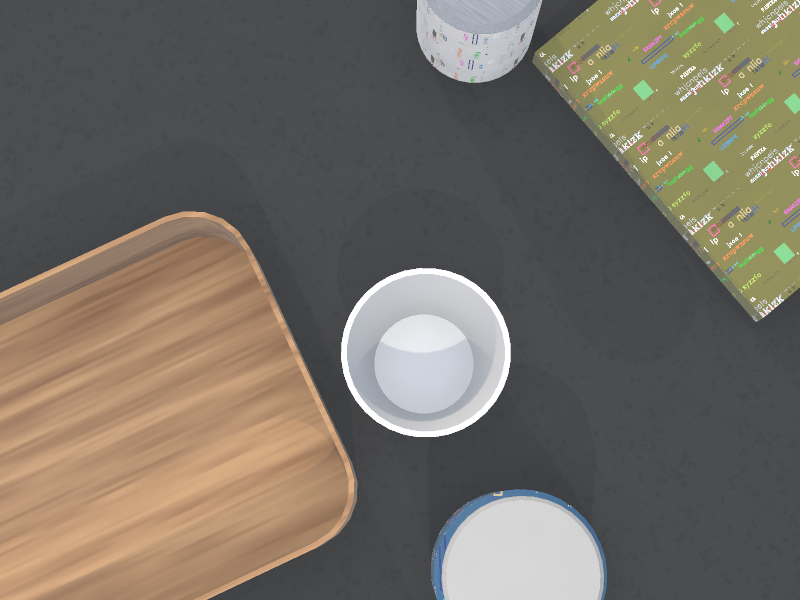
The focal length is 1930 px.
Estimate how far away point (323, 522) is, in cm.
106.7
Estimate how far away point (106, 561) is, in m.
1.06
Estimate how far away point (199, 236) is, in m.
1.08
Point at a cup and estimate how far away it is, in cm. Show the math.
Position in the image: (425, 352)
Endpoints: (341, 352), (510, 352)
Apparent size = 510 - 341 = 169 px
True size: about 8.7 cm
Depth = focal length * true size / apparent size = 1930 * 8.7 / 169 = 99.4 cm
